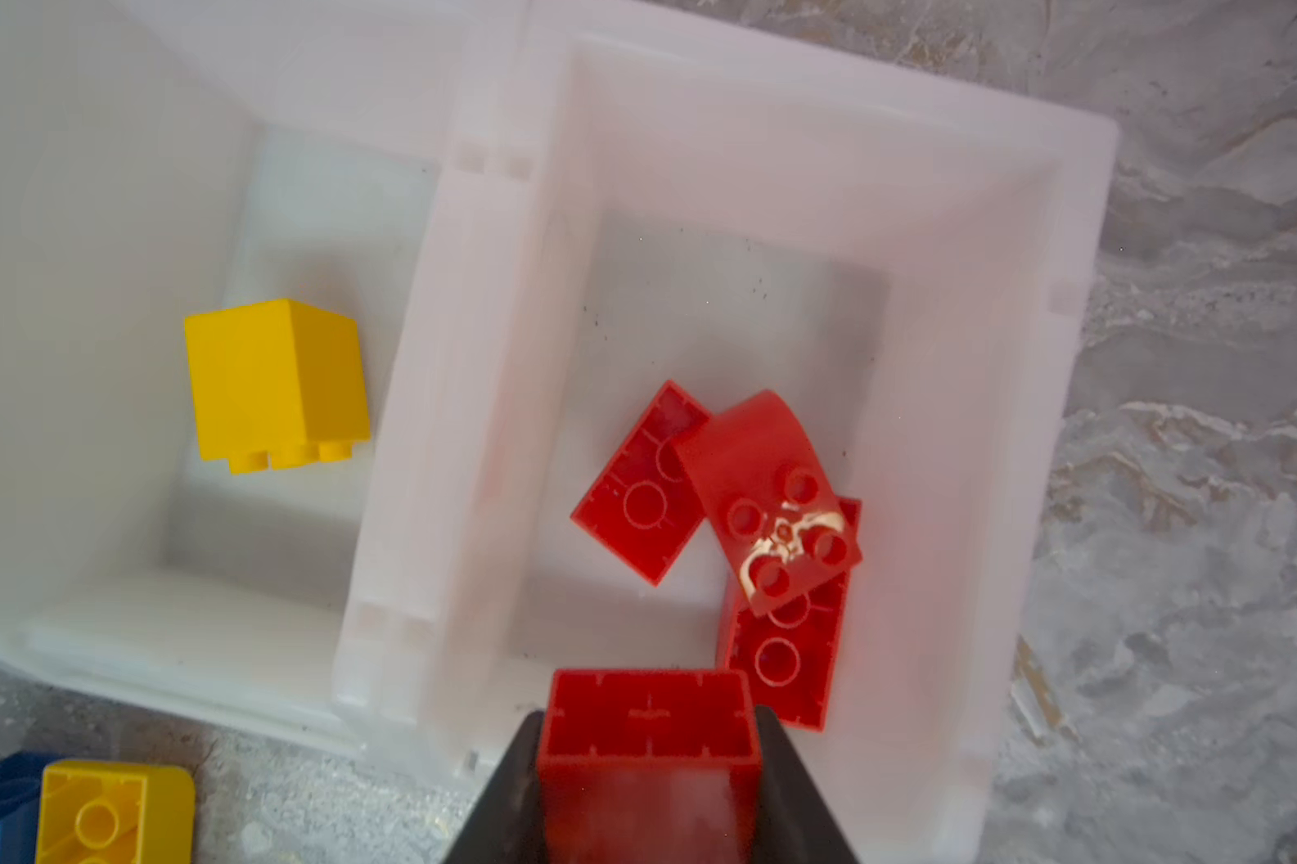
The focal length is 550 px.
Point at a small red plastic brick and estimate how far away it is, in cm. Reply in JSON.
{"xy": [647, 760], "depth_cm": 7.7}
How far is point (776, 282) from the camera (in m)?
0.184
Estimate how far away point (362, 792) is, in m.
0.187
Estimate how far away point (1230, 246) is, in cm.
18.7
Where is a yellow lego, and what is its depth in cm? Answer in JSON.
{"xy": [271, 354], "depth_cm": 15.2}
